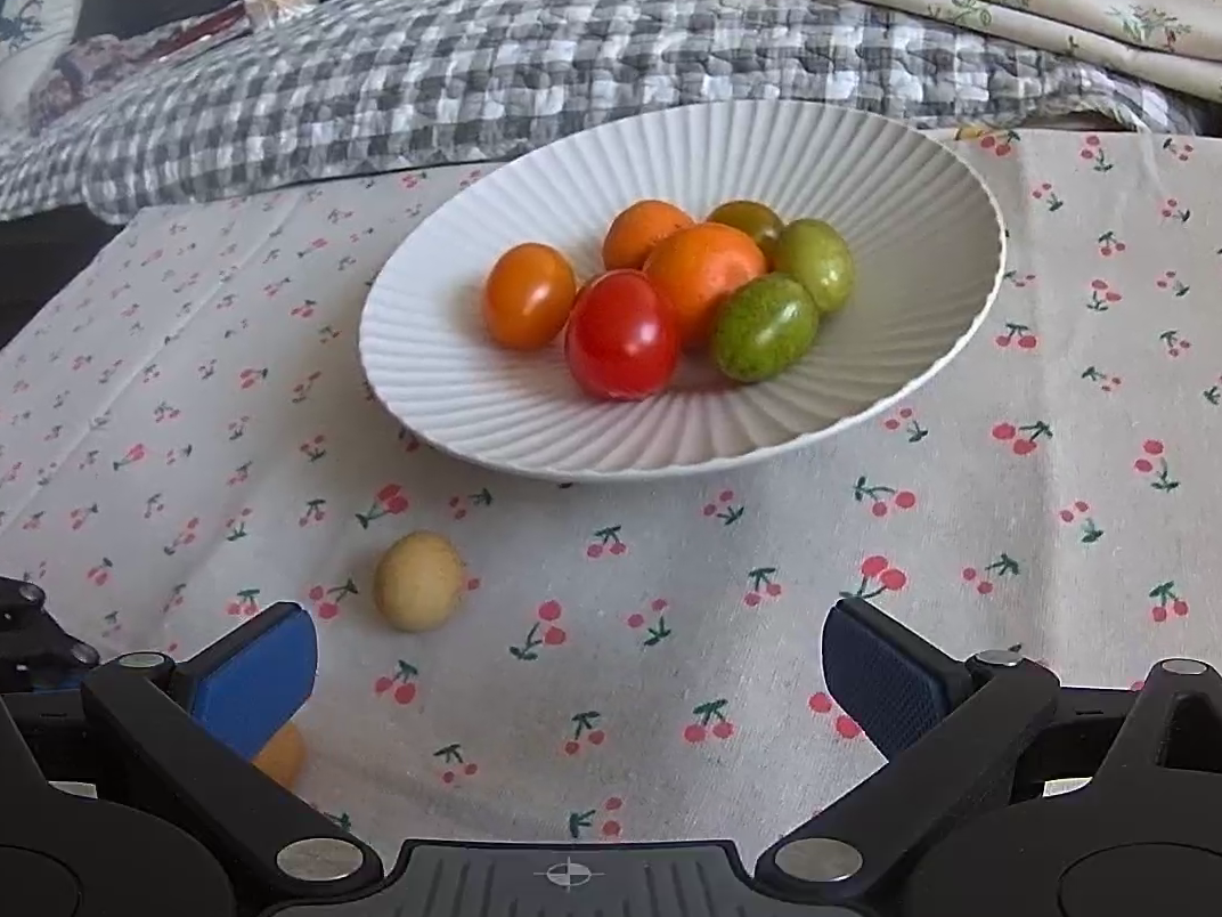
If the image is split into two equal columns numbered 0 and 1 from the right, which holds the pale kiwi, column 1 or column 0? Column 1.
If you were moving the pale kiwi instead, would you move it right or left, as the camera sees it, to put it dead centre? Right.
